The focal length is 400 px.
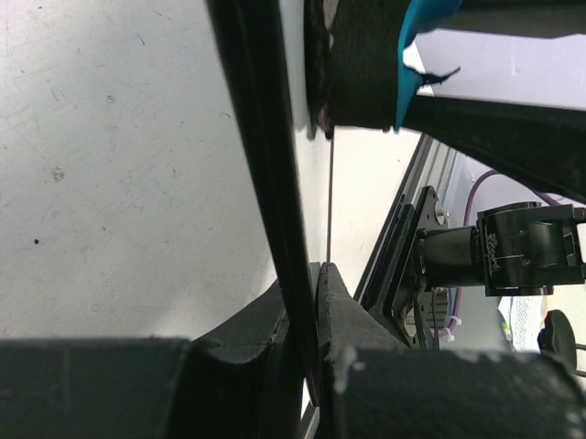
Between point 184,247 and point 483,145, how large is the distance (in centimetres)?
15.7

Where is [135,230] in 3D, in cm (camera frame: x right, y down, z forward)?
(-7.0, 0.5, 18.4)

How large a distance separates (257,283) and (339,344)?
0.545 ft

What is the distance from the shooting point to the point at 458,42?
530mm

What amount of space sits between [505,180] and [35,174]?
2.182ft

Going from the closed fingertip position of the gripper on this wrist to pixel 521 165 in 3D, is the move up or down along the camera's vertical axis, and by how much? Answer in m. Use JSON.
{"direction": "up", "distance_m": 0.030}

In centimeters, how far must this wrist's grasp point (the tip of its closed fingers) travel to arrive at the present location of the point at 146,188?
9.2

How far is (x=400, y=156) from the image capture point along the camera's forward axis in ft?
1.41

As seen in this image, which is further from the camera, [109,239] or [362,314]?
[109,239]

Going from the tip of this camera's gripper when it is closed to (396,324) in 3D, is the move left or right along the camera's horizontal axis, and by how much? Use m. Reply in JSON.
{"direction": "right", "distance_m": 0.086}

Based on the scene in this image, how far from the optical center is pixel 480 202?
26.13 inches

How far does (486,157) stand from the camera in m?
0.08

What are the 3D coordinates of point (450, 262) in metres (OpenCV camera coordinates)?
(0.154, 0.042, 0.374)

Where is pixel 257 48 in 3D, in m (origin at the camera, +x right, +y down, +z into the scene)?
(-0.003, -0.017, 0.039)

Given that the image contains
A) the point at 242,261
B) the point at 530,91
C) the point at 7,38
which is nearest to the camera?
the point at 7,38

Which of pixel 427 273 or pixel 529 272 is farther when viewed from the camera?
pixel 427 273

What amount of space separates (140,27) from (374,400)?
21.8cm

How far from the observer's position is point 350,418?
0.094 feet

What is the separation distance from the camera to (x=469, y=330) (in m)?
0.53

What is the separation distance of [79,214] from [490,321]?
2.083ft

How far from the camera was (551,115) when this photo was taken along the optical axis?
7.2 centimetres

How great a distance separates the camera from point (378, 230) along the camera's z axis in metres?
0.36

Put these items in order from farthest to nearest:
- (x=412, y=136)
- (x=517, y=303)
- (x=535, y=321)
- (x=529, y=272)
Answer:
(x=535, y=321), (x=517, y=303), (x=412, y=136), (x=529, y=272)

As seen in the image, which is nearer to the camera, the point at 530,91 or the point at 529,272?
the point at 529,272

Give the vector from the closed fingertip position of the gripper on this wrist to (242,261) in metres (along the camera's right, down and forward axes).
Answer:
(-0.036, 0.005, 0.081)

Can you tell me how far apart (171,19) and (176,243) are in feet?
0.39

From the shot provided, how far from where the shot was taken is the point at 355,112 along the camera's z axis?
7.7 cm
